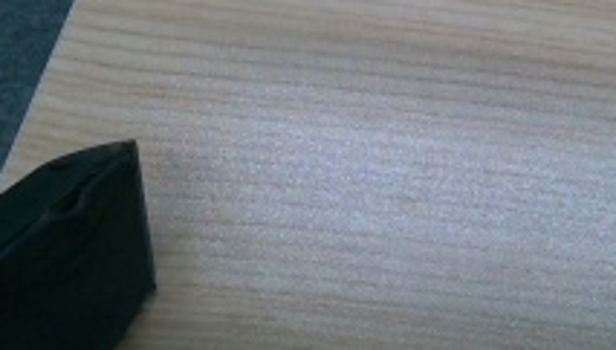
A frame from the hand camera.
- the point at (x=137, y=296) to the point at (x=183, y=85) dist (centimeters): 4.2
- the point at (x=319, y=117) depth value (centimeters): 11.0
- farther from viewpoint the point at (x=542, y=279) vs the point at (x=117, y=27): point at (x=117, y=27)
